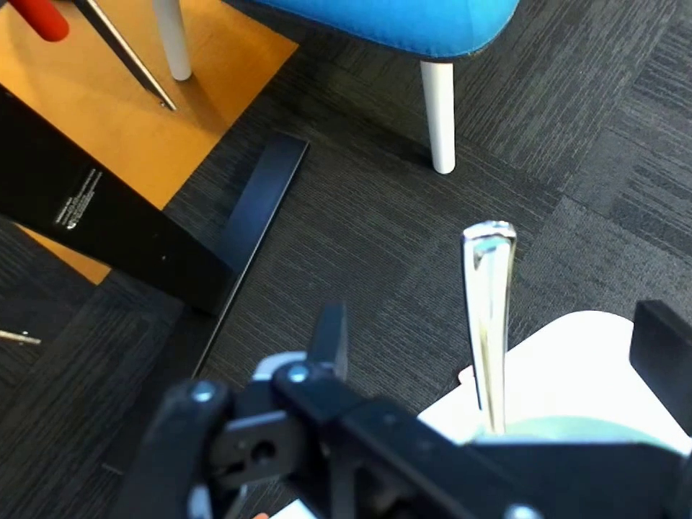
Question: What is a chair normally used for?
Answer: It is normally used for sitting on.

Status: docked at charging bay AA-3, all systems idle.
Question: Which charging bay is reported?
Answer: The reported charging bay is AA-3.

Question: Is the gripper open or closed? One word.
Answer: Open

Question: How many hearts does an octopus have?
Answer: Three hearts

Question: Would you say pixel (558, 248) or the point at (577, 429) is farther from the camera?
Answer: pixel (558, 248)

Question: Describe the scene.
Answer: A black gripper is in the foreground, above a dark carpeted floor with an orange section. A shiny metal utensil handle sticks up near a white surface at the lower right. A blue seat with white legs and a black metal stand are also in view.

